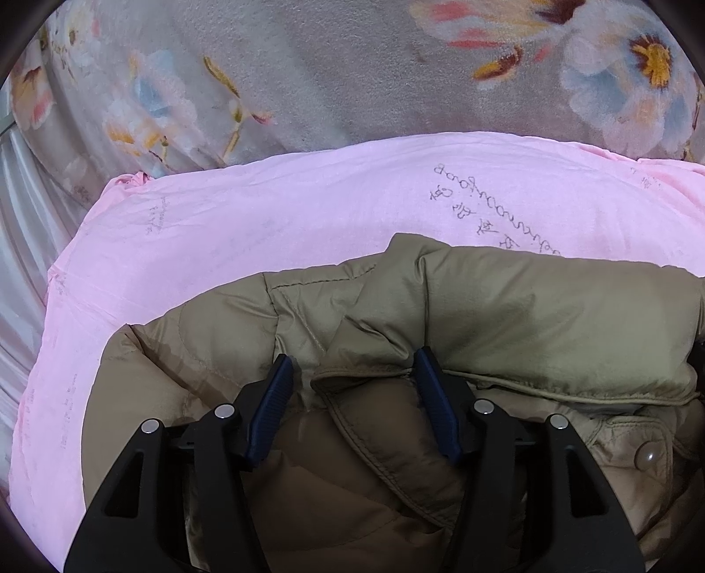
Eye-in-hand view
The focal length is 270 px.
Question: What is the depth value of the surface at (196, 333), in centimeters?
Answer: 11.9 centimeters

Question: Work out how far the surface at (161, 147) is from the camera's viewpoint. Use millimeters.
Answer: 304 millimeters

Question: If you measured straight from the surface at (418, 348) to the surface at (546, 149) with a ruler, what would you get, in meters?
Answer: 0.198 meters

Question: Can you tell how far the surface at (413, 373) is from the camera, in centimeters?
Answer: 10.6 centimeters

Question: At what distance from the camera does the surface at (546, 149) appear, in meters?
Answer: 0.161 meters

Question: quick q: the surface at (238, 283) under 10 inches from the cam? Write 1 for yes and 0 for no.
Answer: 1

